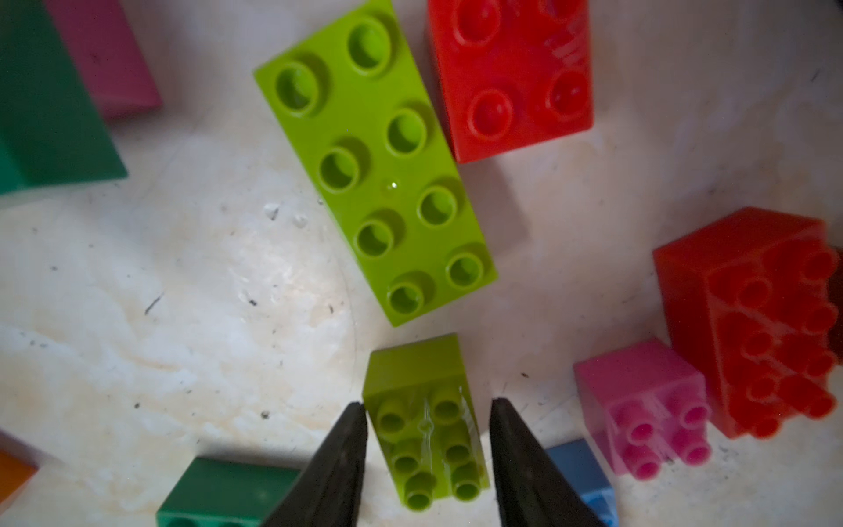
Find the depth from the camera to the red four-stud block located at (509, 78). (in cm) 6.2 centimeters, roughly.
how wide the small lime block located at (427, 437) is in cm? Best guess: 2.9 centimeters.
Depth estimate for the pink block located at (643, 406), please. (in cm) The depth is 9.2 centimeters.
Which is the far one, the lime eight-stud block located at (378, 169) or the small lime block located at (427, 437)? The small lime block is further away.
